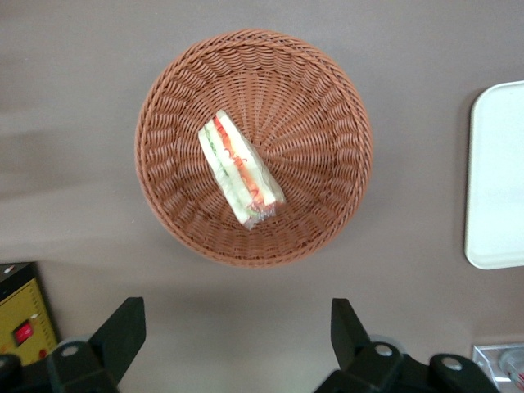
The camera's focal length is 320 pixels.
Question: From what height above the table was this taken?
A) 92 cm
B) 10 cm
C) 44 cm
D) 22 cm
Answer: C

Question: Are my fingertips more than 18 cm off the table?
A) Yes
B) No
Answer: A

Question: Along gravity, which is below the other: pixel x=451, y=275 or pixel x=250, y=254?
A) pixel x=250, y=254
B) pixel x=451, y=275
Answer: B

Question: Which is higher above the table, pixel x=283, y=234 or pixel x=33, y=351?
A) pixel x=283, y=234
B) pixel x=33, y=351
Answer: B

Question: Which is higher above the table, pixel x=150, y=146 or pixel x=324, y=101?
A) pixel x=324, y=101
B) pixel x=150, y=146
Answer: B

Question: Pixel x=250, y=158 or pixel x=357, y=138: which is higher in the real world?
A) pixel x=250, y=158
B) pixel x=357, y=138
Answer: A

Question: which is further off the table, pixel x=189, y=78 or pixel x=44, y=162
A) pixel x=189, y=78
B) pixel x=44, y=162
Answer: A

